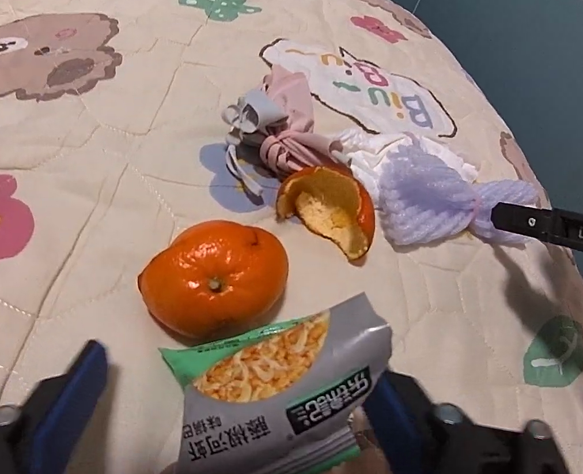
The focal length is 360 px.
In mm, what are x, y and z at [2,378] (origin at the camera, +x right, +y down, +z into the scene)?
(-106, 54, 92)

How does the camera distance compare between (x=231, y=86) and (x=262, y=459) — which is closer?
(x=262, y=459)

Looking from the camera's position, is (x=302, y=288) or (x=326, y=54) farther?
(x=326, y=54)

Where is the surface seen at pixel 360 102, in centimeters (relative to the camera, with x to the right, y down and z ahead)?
(6.4, -11.6, 29.1)

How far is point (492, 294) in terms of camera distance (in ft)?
0.671

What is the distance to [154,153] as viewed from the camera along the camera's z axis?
0.635 ft

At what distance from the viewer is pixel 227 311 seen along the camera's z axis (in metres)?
0.126

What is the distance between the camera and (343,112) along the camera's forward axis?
0.909 ft

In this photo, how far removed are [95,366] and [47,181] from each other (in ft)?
0.401

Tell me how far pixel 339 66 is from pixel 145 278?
11.36 inches

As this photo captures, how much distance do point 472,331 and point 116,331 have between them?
0.186 m

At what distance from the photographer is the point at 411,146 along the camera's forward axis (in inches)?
9.28

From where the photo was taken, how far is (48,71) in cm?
21.1

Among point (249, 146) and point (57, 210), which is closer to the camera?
point (57, 210)

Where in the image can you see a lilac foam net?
(428, 202)

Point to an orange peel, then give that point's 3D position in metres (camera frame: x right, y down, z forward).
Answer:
(333, 208), at (0.024, -0.016, 0.201)

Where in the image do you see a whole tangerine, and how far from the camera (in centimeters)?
(215, 278), 12.6 centimeters

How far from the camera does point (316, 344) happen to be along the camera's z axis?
0.301 ft

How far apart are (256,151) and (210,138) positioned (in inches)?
1.22

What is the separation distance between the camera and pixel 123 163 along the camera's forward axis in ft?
0.597
